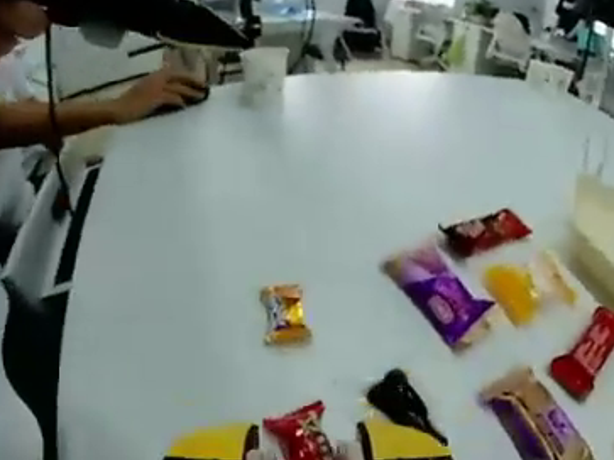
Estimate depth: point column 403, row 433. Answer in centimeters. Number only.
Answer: 8.8
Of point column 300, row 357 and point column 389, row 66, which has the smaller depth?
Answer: point column 300, row 357
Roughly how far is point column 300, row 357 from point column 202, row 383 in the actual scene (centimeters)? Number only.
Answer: 5.8
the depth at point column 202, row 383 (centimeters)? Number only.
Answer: 17.9
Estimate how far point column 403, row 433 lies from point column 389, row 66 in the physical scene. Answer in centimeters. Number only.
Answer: 448.9
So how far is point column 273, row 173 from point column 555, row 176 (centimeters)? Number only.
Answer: 35.3
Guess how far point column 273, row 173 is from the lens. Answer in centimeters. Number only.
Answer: 35.7
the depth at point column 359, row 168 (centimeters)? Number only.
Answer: 36.4
